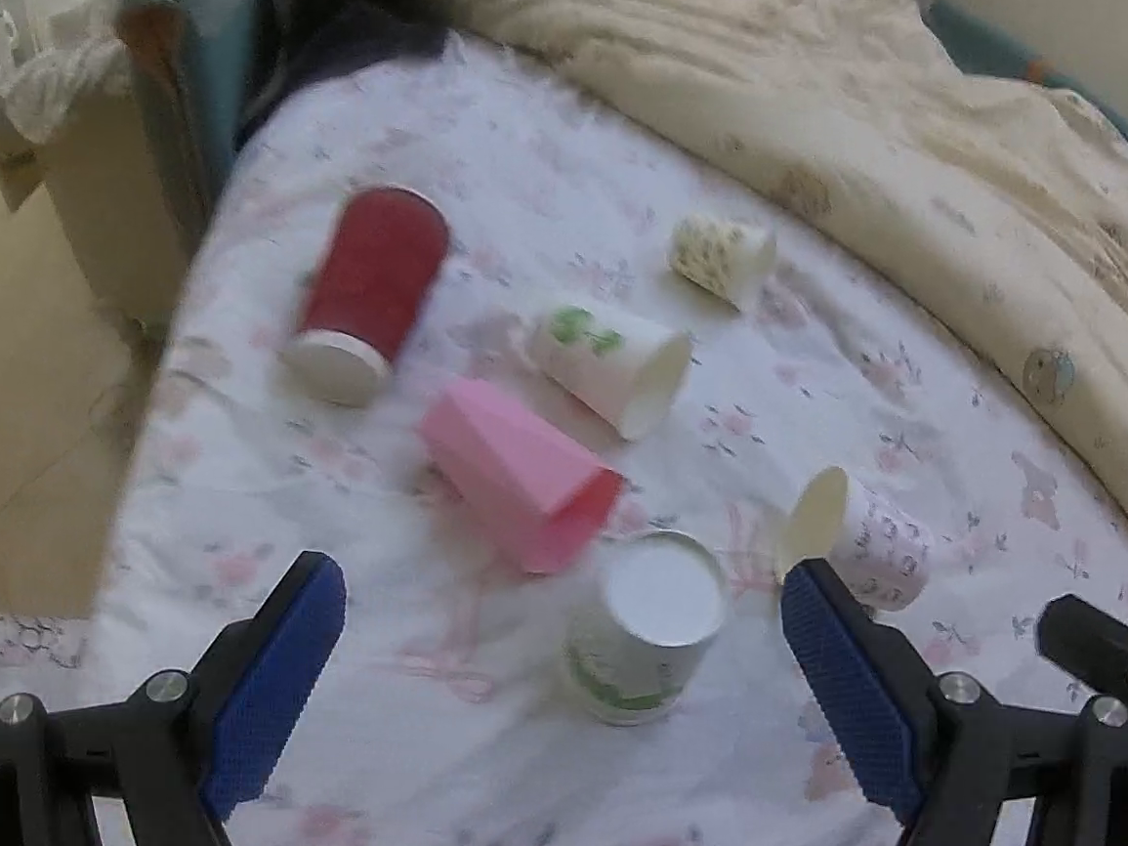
[request] Work out how far the red cup @ (373, 291) is from the pink-print cup @ (861, 535).
A. 21.2cm
B. 42.1cm
C. 29.9cm
[reply] C.
[request] Depth check: which is nearer the camera, the pink-print cup @ (861, 535) or the patterned cup @ (725, 257)?
A. the patterned cup
B. the pink-print cup
[reply] B.
[request] Tell me which of the cream duvet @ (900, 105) and the teal chair sits nearer to the lens.
A. the teal chair
B. the cream duvet
[reply] A.
[request] Please estimate how far the pink cup @ (520, 472) lies from the green-leaf cup @ (612, 364).
A. 13.4cm
B. 8.9cm
[reply] B.
[request] The green-leaf cup @ (612, 364), length end to end?
A. 22.3cm
B. 9.5cm
C. 14.6cm
D. 34.0cm
[reply] B.
[request] If you measured straight from the patterned cup @ (725, 257) to the teal chair @ (197, 37) with a ruler, what would you get?
A. 47.2cm
B. 78.6cm
[reply] A.
